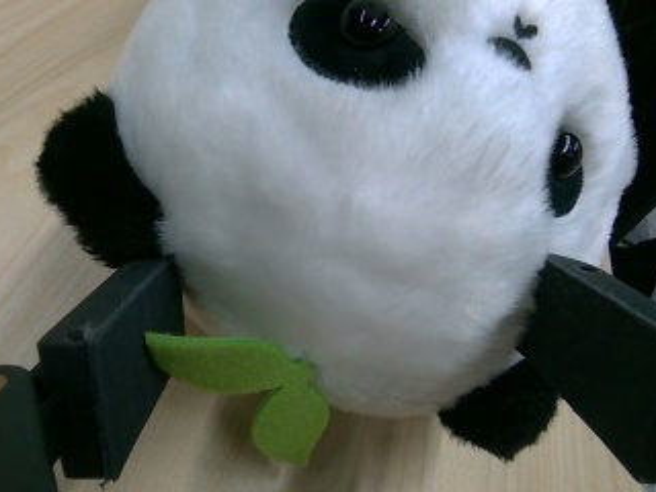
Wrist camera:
[request] What's the distance between the green felt leaf seen at [253, 378] and the surface at [527, 152] in mm? Leave out the unit.
[reply] 60
[request] Estimate how far from the lens the surface at [523, 140] is. In mm, please. Leave out the unit.
[reply] 70
[request] Estimate, in the real 3D scene, the distance from the panda seen at [361, 206] to the surface at [171, 275]. In mm, please. Leave out the unit.
[reply] 39
[request] what depth is the panda seen at [361, 206] at
In mm, please. Leave out the unit.
[reply] 67
